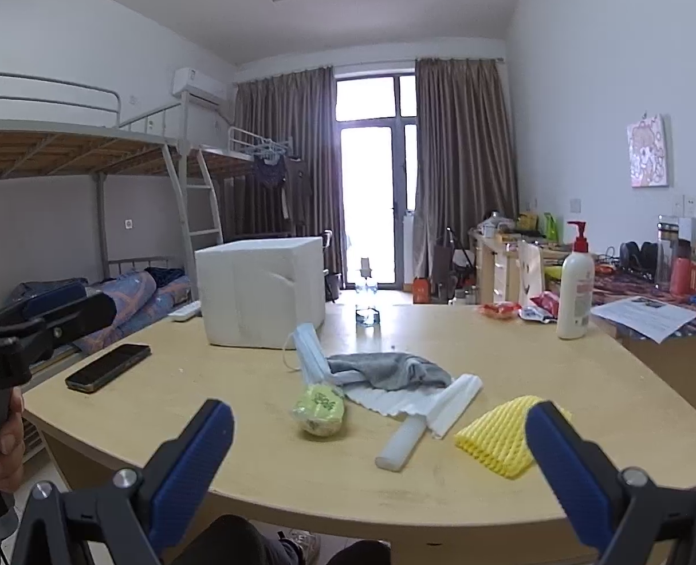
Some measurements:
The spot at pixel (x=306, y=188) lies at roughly 3.9 m from the camera.
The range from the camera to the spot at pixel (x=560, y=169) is 2.1 m.
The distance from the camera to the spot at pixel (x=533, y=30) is 2.1 m.
